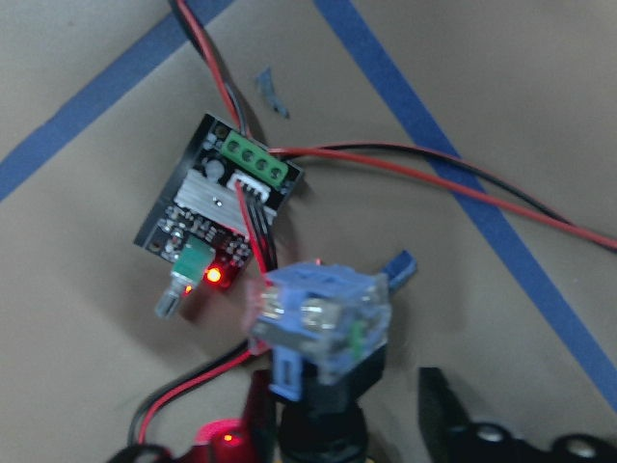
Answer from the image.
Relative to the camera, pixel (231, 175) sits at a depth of fourteen centimetres.
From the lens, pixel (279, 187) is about fifteen centimetres away.
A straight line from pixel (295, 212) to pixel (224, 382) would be seven centimetres long.
